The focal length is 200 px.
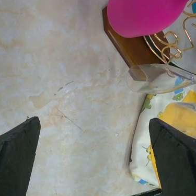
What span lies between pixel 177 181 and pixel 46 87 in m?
0.321

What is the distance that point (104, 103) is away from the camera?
0.457 metres

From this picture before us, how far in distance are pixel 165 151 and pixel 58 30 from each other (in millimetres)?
334

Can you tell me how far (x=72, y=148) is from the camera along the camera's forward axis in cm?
42.6

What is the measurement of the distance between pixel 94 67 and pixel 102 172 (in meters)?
0.241

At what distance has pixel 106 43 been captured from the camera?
44.5cm

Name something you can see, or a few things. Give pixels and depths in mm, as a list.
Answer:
- tabletop (2, 65): 340 mm

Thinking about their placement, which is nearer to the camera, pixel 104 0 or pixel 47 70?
pixel 47 70

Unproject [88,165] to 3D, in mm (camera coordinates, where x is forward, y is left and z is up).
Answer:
(448, 22, -149)

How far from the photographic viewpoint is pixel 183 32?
574 mm

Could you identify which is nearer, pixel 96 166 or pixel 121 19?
pixel 121 19

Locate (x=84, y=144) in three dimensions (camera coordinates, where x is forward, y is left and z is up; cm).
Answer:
(43.9, 2.9, -10.0)

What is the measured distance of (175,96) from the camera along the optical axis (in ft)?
1.669

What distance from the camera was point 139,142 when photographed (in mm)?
490

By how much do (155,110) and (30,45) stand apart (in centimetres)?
31.9

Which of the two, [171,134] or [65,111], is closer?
[171,134]

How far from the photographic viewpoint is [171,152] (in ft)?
0.353

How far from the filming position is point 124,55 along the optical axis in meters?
0.463
